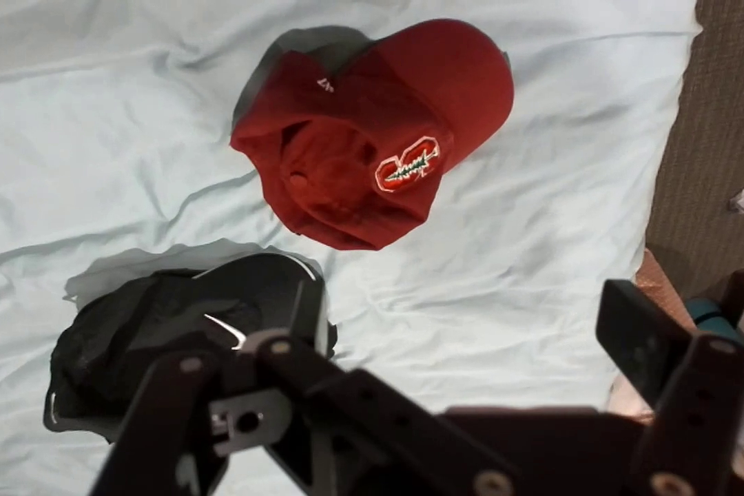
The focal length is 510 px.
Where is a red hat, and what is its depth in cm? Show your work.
Location: (350, 136)
Opposite edges: (288, 52), (441, 175)
Size in the image = √((441 − 288)² + (175 − 52)²) = 196 px
Physical size ≈ 15.0 cm
Distance from the camera = focal length × physical size / size in the image = 510 × 15.0 / 196 = 39.0 cm
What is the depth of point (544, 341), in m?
0.69
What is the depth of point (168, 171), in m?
0.48
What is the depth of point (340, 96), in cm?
36.4
